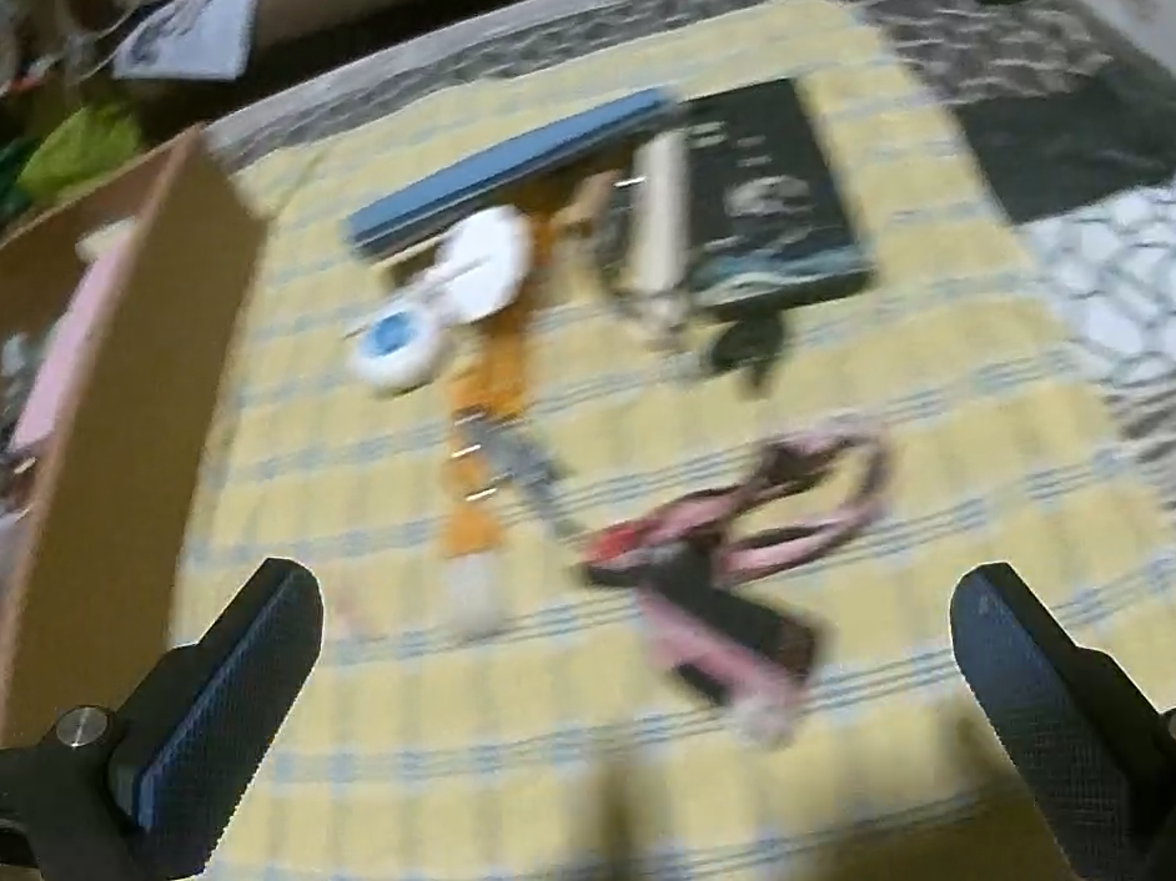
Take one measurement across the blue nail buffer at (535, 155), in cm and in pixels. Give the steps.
True size ≈ 16.9 cm
Edge pixels: (351, 244), (666, 93)
Size in the image = √((666 - 351)² + (244 - 93)²) = 349 px
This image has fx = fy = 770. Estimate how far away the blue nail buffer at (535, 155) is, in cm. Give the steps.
Distance = focal length × true size / size in the image = 770 × 16.9 / 349 = 37.3 cm
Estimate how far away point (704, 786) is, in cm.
19.9
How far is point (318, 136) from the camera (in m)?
0.524
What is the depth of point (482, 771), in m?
0.217
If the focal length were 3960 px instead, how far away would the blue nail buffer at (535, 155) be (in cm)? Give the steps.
Distance = focal length × true size / size in the image = 3960 × 16.9 / 349 = 191.8 cm
